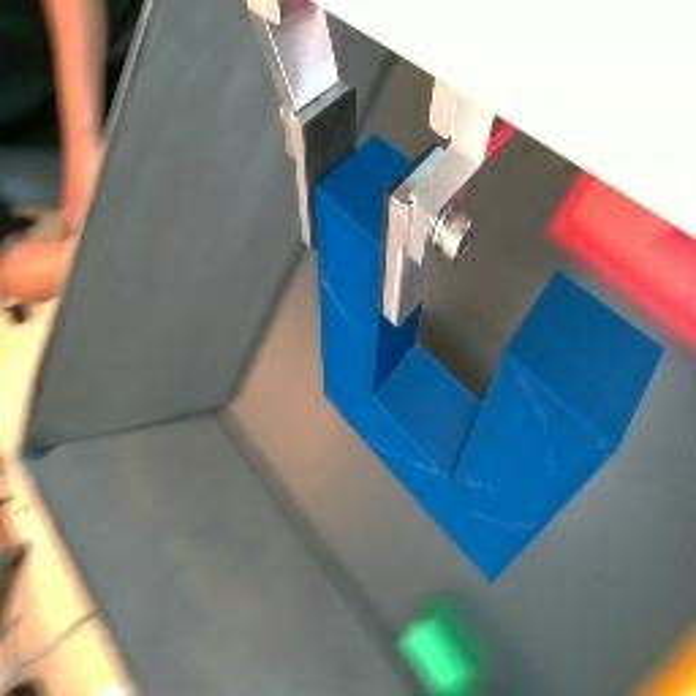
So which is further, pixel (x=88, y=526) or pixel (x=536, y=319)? pixel (x=88, y=526)
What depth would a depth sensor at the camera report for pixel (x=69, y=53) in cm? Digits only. 60.8
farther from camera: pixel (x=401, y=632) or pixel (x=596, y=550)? pixel (x=401, y=632)
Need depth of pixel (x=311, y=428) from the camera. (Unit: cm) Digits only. 49.4
